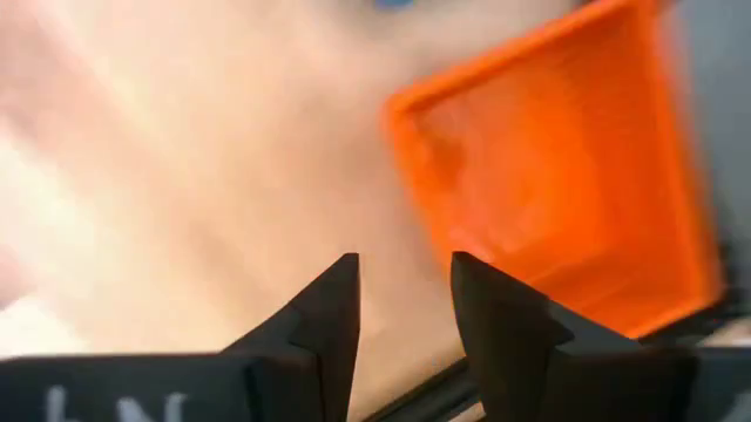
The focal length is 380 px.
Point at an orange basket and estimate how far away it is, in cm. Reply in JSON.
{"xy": [543, 154], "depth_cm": 22.5}
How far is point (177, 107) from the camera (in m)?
0.19
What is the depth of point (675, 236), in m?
0.21
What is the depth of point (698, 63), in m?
0.22
